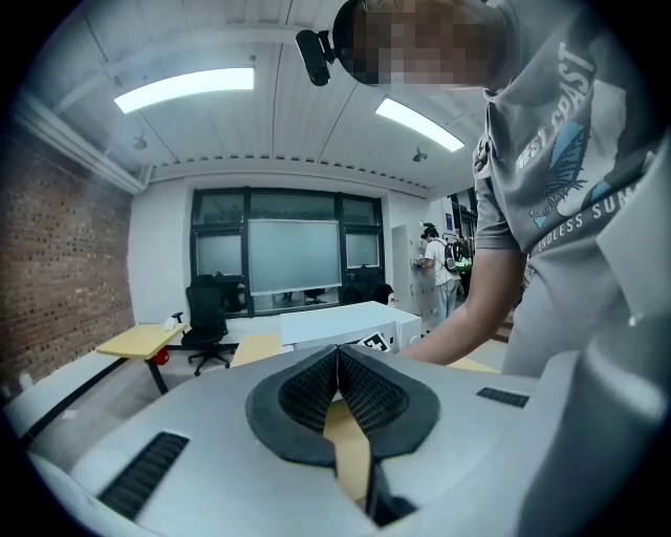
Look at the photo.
How far does the camera sit from the surface at (463, 157)?
A: 1.34 meters
B: 1.98 meters

B

What depth does the camera see the surface at (438, 253) at?
A: 4.92 meters
B: 23.23 meters
C: 10.69 meters
D: 2.26 meters

D

Tell me the distance from the viewpoint to the surface at (333, 296).
A: 3.12 meters
B: 29.26 meters
C: 6.58 meters
D: 13.87 meters

A

The surface at (359, 282) and the surface at (395, 262): which of them is farther from the lens?
A: the surface at (395, 262)
B: the surface at (359, 282)

A

Could you work out the distance between the surface at (463, 157) and the surface at (354, 263)?
A: 6.21 meters
B: 2.89 meters

B

